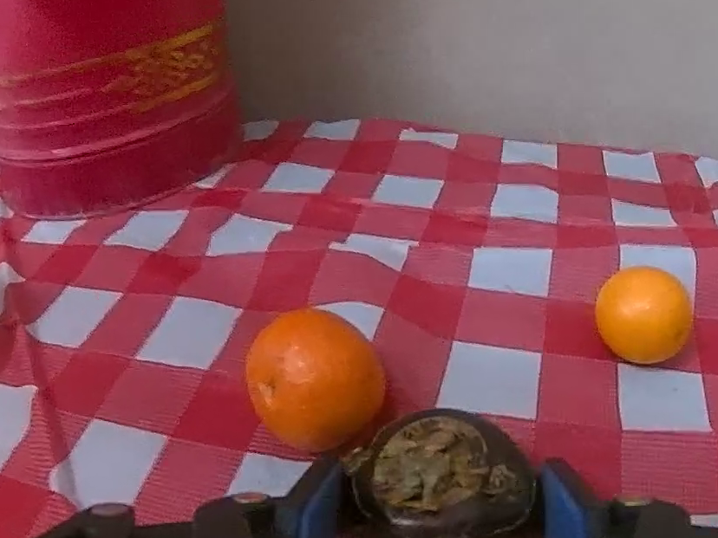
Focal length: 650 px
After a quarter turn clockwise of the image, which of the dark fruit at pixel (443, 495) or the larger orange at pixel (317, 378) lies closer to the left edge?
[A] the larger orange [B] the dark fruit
B
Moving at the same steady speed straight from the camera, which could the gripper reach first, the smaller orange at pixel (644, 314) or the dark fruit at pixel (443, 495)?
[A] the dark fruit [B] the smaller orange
A
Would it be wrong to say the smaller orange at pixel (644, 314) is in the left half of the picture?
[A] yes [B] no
A
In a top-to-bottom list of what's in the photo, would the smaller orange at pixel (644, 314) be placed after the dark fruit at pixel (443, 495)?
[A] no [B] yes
A
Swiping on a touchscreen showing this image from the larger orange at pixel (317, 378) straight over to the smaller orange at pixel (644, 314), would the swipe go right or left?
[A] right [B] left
A
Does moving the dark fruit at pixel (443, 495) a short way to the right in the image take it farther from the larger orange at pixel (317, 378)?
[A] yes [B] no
A
